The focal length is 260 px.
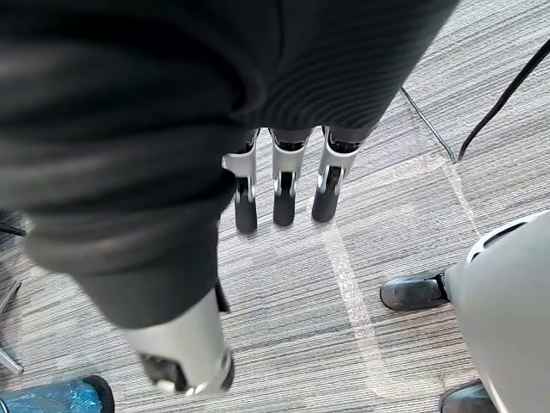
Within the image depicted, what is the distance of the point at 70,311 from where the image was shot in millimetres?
876

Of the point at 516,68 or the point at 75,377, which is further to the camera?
the point at 75,377

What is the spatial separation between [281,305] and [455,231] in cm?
39.0

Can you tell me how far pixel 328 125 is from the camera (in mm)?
76

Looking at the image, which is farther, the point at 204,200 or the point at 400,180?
the point at 400,180

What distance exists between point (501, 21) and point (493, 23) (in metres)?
0.015

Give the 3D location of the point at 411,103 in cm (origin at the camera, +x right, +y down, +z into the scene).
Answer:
(32.5, -25.7, 58.7)

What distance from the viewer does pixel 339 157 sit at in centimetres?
11.6

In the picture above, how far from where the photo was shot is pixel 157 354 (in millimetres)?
71

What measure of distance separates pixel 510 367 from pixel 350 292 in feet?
1.306

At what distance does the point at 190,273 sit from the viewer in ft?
0.208

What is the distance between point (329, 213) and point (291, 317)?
1.595 feet

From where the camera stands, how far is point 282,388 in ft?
1.854

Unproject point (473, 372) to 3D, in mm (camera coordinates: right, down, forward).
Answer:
(361, 271, 451)

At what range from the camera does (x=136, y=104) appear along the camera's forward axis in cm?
3.8

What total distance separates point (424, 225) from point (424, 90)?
1.010 feet

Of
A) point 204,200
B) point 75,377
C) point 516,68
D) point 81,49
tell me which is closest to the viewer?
point 81,49

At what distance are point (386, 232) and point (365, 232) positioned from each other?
0.041 metres

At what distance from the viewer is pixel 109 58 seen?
0.033m

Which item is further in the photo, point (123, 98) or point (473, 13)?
point (473, 13)

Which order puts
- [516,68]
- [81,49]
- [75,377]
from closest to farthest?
[81,49], [516,68], [75,377]

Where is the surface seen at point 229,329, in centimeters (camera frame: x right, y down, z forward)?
(-9.2, 27.4, 63.9)

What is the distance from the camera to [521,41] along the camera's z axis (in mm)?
526
